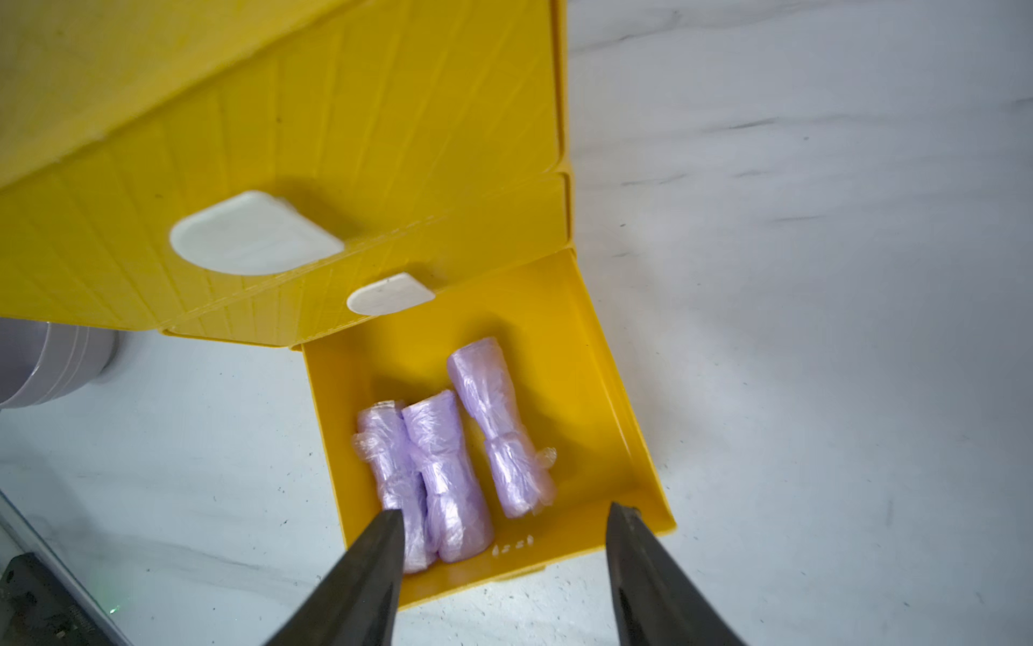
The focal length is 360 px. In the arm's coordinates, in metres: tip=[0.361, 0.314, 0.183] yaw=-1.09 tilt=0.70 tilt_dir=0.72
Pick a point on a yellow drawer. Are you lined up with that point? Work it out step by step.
Yellow drawer: pixel (382, 359)
Where the gripper would land if lowered straight down: (550, 456)
Gap right in the picture ≈ -0.135 m
Gap up in the picture ≈ 0.064 m
Picture right, in the arm's axes = (cos(yaw), sin(yaw)) = (cos(-1.09), sin(-1.09)) = (0.462, -0.887)
Picture up, in the arm's axes = (-sin(yaw), cos(yaw)) = (0.887, 0.462)
Move = gap right × picture right + gap up × picture up = -0.135 × (0.462, -0.887) + 0.064 × (0.887, 0.462) = (-0.006, 0.149) m
New position = tip + move = (0.361, 0.314) + (-0.006, 0.149) = (0.355, 0.463) m
Length of the move = √((-0.006)² + 0.149²) = 0.149 m
Lined up (within 0.02 m)? 0.149 ≥ 0.02, so no
